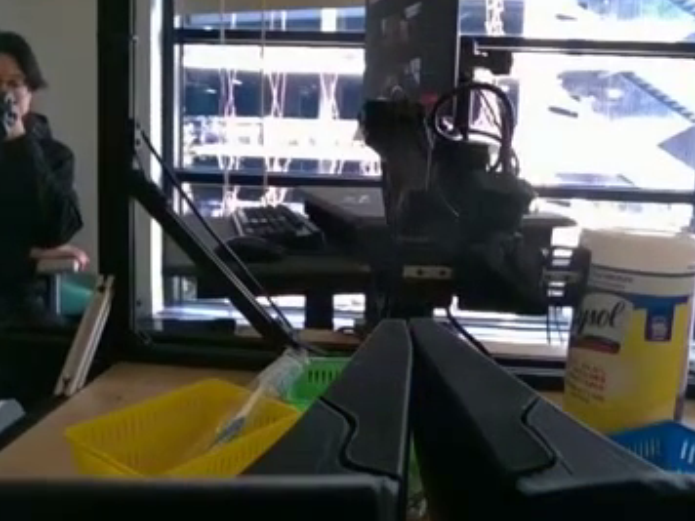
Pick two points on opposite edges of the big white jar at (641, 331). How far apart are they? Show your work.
True span ~ 9.6 cm
Endpoints: (573, 325), (689, 336)
Span in the image = sqrt((689 - 573)**2 + (336 - 325)**2) = 117 px
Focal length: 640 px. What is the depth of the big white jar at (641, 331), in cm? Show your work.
Depth = focal length * true span / span in the image = 640 * 9.6 / 117 = 52.5 cm
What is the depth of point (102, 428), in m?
0.486
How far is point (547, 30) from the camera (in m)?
3.314
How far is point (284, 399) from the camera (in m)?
0.535
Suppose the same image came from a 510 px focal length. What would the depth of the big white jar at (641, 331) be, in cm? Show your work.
Depth = focal length * true span / span in the image = 510 * 9.6 / 117 = 41.8 cm
